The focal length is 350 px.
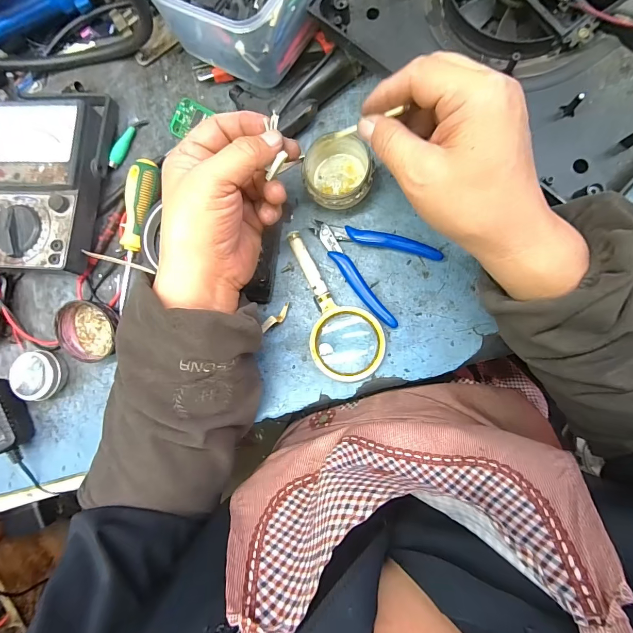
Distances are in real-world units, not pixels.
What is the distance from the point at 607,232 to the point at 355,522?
0.228m

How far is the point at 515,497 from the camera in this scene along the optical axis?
22.6cm

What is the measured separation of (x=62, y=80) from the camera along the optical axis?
39.5 cm

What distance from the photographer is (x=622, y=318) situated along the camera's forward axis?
21.6 centimetres

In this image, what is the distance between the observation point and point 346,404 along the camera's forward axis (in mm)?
370

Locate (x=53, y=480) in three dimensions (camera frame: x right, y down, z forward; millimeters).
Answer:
(-283, 176, 378)

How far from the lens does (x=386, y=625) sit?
0.183m

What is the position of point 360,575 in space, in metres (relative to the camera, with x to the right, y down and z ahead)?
(0.024, 0.141, 0.191)

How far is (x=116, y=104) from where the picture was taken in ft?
1.225

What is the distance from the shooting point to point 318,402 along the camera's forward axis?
13.41 inches

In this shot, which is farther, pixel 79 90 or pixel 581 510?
pixel 79 90

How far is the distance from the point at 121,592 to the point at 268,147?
12.16 inches

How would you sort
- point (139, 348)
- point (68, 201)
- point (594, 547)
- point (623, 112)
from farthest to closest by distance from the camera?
point (68, 201)
point (623, 112)
point (139, 348)
point (594, 547)

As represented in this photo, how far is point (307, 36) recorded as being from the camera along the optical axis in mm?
319

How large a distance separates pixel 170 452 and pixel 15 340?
0.257 meters

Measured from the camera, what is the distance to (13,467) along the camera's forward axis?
1.245ft

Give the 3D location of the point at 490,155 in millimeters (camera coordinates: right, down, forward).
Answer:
(97, -89, 195)

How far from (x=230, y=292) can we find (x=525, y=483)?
9.69 inches

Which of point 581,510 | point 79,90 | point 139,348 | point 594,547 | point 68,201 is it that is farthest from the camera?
point 79,90

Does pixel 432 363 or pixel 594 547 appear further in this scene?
pixel 432 363

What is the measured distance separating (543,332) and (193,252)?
246 millimetres

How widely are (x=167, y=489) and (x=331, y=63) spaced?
15.39 inches

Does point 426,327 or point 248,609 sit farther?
point 426,327
